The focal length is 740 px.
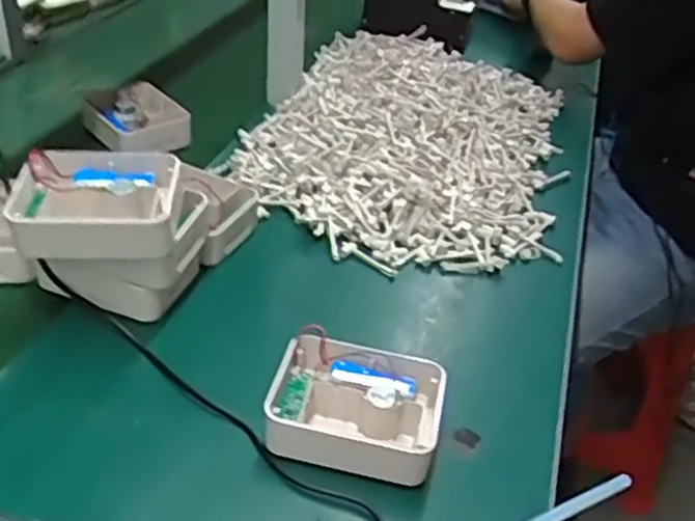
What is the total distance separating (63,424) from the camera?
0.57m

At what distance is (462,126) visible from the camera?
1.00 m

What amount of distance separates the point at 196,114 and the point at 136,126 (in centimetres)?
16.0

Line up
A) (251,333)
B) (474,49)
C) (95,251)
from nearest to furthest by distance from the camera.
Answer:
(95,251) < (251,333) < (474,49)

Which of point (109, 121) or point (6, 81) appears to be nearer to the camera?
point (109, 121)

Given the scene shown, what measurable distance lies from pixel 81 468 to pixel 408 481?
0.24 meters

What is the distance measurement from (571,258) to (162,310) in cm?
44.8

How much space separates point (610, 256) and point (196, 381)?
664 millimetres

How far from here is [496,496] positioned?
591 millimetres

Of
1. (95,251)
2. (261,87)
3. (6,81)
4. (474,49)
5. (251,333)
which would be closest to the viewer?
(95,251)

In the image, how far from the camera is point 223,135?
3.541ft

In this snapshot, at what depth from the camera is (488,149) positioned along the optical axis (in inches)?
38.19

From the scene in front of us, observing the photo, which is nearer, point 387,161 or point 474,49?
point 387,161

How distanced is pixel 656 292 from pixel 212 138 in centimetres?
67.4

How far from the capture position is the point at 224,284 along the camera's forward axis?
2.367 feet

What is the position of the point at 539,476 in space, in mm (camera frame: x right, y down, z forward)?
(157, 177, 608)

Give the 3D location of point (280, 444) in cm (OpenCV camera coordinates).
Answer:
(-5.0, 13.6, 55.0)

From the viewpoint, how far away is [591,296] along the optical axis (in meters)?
1.01

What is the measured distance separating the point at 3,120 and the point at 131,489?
86.9 centimetres

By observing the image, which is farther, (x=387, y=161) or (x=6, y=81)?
(x=6, y=81)

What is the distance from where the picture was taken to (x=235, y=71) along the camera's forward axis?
3.319 feet

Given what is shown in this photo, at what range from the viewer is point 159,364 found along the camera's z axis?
0.63 m

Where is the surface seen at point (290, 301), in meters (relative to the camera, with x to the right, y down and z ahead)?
(-0.053, 0.039, 0.703)
